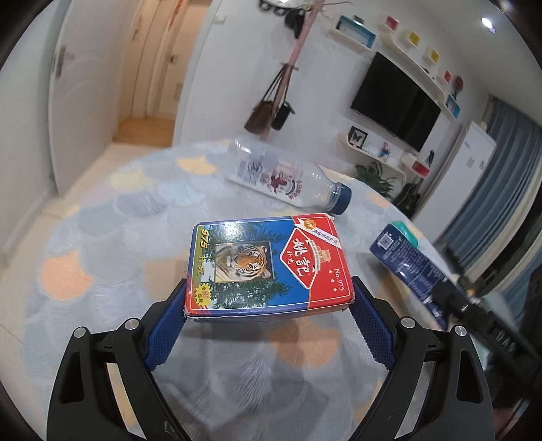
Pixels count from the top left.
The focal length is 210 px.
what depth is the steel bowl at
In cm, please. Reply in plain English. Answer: I can't tell, because I don't see any steel bowl.
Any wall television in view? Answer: yes
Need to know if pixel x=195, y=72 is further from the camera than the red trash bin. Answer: This image doesn't seem to have a red trash bin in it.
